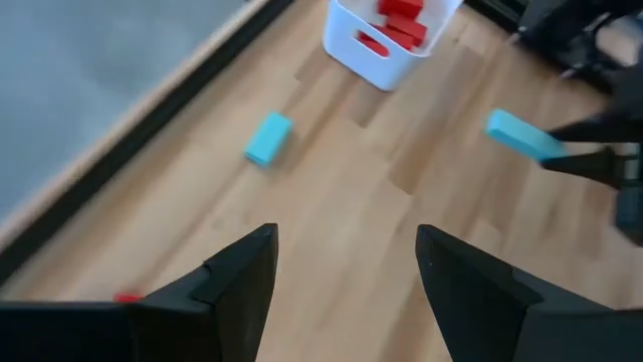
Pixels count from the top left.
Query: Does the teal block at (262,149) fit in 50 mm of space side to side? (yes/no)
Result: yes
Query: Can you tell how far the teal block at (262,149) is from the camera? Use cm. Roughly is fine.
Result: 36 cm
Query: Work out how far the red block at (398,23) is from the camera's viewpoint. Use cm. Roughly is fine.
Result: 47 cm
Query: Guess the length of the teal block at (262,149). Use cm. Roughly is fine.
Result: 6 cm
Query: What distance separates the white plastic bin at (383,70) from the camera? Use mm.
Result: 412 mm
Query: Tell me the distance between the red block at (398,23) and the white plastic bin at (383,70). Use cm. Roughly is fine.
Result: 11 cm
